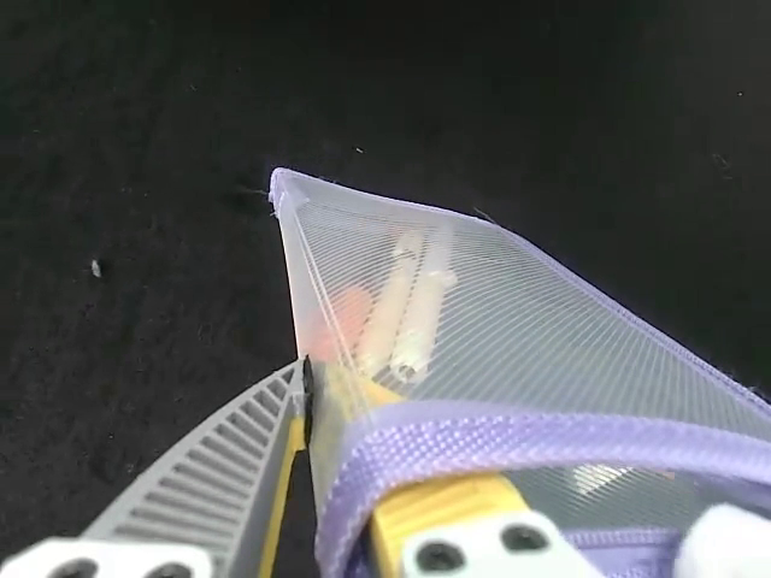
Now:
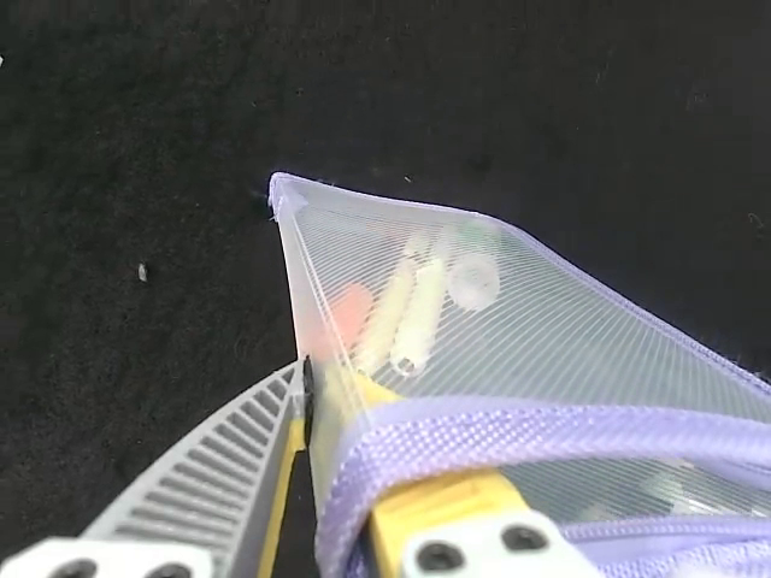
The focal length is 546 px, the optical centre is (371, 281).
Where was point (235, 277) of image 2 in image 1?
[192, 265]
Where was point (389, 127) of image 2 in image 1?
[335, 100]
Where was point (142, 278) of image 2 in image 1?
[97, 274]
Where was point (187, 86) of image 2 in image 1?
[123, 76]
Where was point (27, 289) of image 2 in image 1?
out of view
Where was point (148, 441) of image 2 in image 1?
[121, 435]
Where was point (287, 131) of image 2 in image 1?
[230, 114]
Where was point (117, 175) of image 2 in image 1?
[61, 173]
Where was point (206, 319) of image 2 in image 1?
[167, 310]
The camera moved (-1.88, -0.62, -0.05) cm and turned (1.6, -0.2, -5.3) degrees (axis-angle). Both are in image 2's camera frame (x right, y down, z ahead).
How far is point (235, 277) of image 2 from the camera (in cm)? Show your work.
Match in image 1: (192, 265)
Lens distortion: small
Without the rotation = (192, 265) rotated by (-1.6, 0.2, 5.3) degrees = (196, 264)
Parallax in x = 196 - 235 = -39 px
Pixels from centre = 196 - 371 = -175 px
Depth = (focal length × move right - pixels from centre × move ahead) / parallax = (546 × (-1.88) - (-175) × (-0.05)) / (-39) = (-1026.48 - 8.75) / (-39) = -1035.23 / (-39) = 26.5 cm
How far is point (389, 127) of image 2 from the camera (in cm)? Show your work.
Match in image 1: (335, 100)
Lens distortion: small
Without the rotation = (335, 100) rotated by (-1.6, 0.2, 5.3) degrees = (353, 114)
Parallax in x = 353 - 389 = -36 px
Pixels from centre = 353 - 371 = -18 px
Depth = (focal length × move right - pixels from centre × move ahead) / parallax = (546 × (-1.88) - (-18) × (-0.05)) / (-36) = (-1026.48 - 0.9) / (-36) = -1027.38 / (-36) = 28.5 cm
